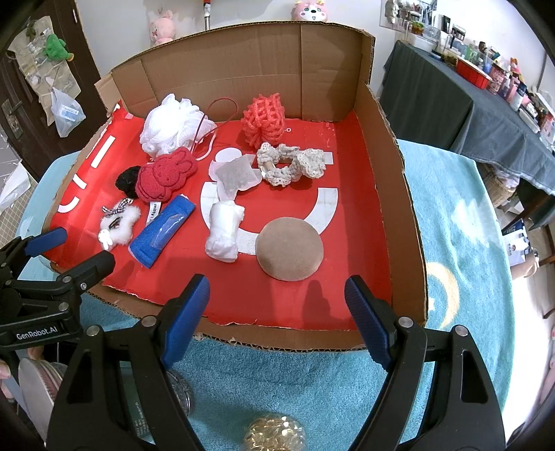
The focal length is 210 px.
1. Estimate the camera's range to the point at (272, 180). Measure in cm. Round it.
Somewhere near 20 cm.
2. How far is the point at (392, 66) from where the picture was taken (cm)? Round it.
About 73 cm.
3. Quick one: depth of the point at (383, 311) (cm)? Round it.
It's roughly 8 cm from the lens.
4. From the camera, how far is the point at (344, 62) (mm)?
Its depth is about 185 mm.
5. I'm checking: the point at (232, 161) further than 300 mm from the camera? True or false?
False
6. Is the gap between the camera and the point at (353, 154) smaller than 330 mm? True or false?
True
